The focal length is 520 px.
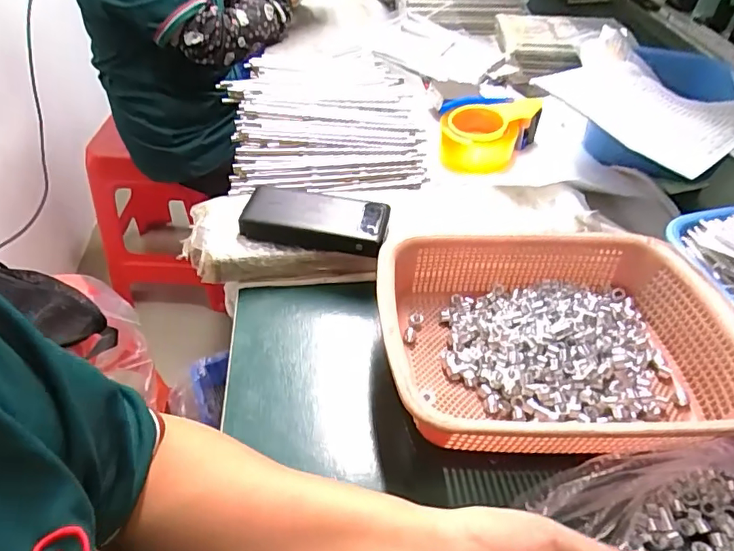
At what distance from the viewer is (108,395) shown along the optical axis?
267mm

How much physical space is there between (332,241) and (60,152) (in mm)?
1027

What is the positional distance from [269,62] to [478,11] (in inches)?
18.80

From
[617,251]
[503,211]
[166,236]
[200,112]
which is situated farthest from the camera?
[166,236]

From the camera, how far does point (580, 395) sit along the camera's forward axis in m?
0.46

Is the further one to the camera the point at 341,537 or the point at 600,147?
the point at 600,147

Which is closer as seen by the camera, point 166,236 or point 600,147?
point 600,147

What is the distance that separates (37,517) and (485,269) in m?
0.44

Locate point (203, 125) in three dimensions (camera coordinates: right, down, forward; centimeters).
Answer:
(-33.8, -30.9, 103.6)

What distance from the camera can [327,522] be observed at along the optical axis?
0.28 meters

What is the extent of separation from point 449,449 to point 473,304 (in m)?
0.16

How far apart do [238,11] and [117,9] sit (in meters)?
0.20

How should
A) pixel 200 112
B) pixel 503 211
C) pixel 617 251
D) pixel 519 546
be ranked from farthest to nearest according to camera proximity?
pixel 200 112 → pixel 503 211 → pixel 617 251 → pixel 519 546

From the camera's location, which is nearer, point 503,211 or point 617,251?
point 617,251

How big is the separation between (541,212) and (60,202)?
4.945ft

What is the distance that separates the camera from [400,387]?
1.248ft

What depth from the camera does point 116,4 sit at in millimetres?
834

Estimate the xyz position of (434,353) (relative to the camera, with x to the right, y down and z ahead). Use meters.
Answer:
(0.063, 0.074, 0.499)

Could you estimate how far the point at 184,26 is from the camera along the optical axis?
0.85 m

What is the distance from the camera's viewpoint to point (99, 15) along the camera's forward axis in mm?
852

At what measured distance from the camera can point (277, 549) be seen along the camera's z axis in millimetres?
282

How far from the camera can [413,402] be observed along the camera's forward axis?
0.37 m

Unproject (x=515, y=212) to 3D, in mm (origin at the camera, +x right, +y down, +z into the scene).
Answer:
(170, -72, 619)
